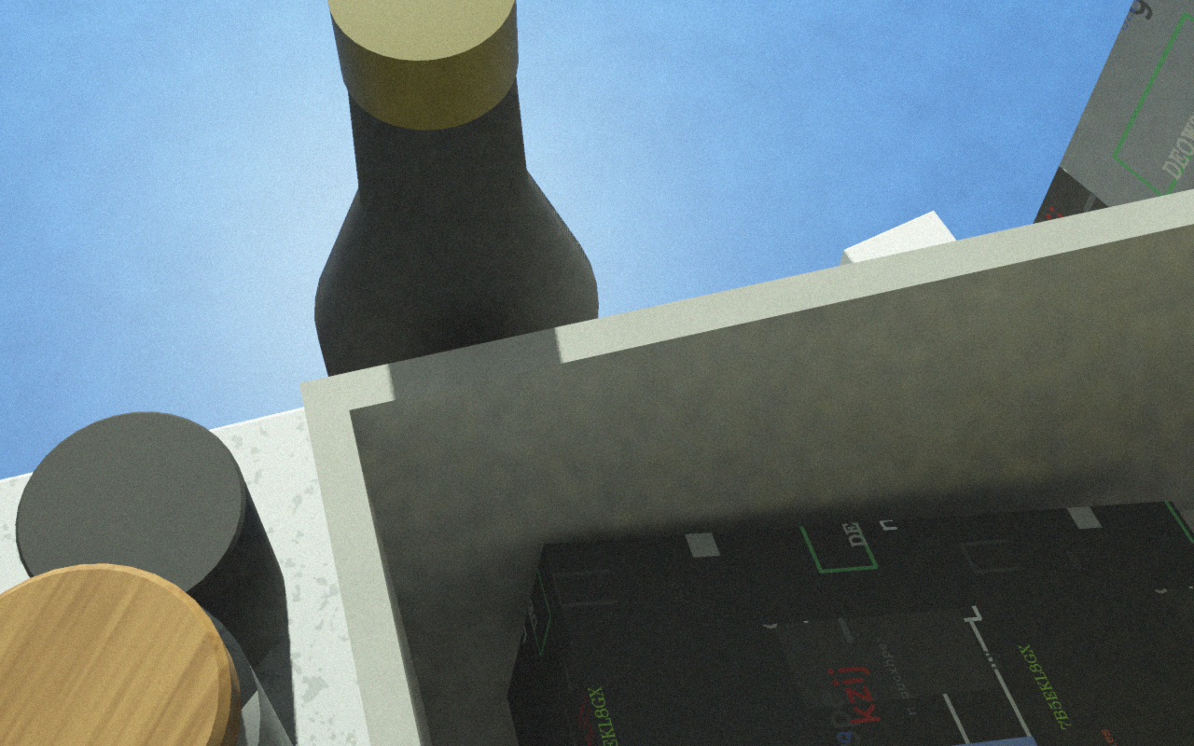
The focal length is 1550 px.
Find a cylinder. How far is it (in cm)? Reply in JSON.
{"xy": [158, 518], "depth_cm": 38.0}
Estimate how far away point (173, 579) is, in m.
0.372
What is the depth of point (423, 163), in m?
0.263
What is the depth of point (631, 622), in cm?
33.4
